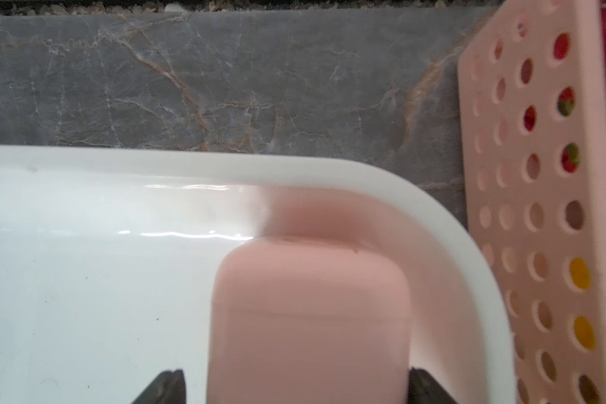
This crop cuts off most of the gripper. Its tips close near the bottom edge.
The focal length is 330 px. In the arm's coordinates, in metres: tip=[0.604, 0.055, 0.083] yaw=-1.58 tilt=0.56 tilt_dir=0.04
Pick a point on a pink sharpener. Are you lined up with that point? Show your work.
Pink sharpener: at (305, 355)
Going straight down, the gripper lands at: (295, 386)
Gap right in the picture: about 0.003 m
Gap up in the picture: about 0.013 m
Picture right, in the arm's axes = (cos(yaw), sin(yaw)) = (cos(-1.58), sin(-1.58)) = (-0.009, -1.000)
Picture up, in the arm's axes = (-sin(yaw), cos(yaw)) = (1.000, -0.009)
Move = gap right * picture right + gap up * picture up = 0.003 * (-0.009, -1.000) + 0.013 * (1.000, -0.009) = (0.013, -0.003) m
New position = tip + move = (0.604, 0.055) + (0.013, -0.003) = (0.617, 0.052) m
Length of the move = sqrt(0.013^2 + (-0.003)^2) = 0.013 m
Lined up (within 0.02 m)? 0.013 < 0.02, so yes
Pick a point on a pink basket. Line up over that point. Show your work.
Pink basket: at (543, 223)
Going straight down, the gripper lands at: (295, 386)
Gap right in the picture: about 0.079 m
Gap up in the picture: about 0.045 m
Picture right, in the arm's axes = (cos(yaw), sin(yaw)) = (cos(-1.58), sin(-1.58)) = (-0.009, -1.000)
Picture up, in the arm's axes = (-sin(yaw), cos(yaw)) = (1.000, -0.009)
Move = gap right * picture right + gap up * picture up = 0.079 * (-0.009, -1.000) + 0.045 * (1.000, -0.009) = (0.044, -0.079) m
New position = tip + move = (0.604, 0.055) + (0.044, -0.079) = (0.648, -0.024) m
Length of the move = sqrt(0.044^2 + (-0.079)^2) = 0.090 m
Lined up to begin with (within 0.02 m)? 0.090 >= 0.02, so no
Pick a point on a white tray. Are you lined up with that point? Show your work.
White tray: at (89, 158)
Going straight down, the gripper lands at: (295, 386)
Gap right in the picture: about -0.061 m
Gap up in the picture: about 0.060 m
Picture right, in the arm's axes = (cos(yaw), sin(yaw)) = (cos(-1.58), sin(-1.58)) = (-0.009, -1.000)
Picture up, in the arm's axes = (-sin(yaw), cos(yaw)) = (1.000, -0.009)
Move = gap right * picture right + gap up * picture up = -0.061 * (-0.009, -1.000) + 0.060 * (1.000, -0.009) = (0.061, 0.060) m
New position = tip + move = (0.604, 0.055) + (0.061, 0.060) = (0.665, 0.115) m
Length of the move = sqrt(0.061^2 + 0.060^2) = 0.086 m
Lined up (within 0.02 m)? 0.086 >= 0.02, so no
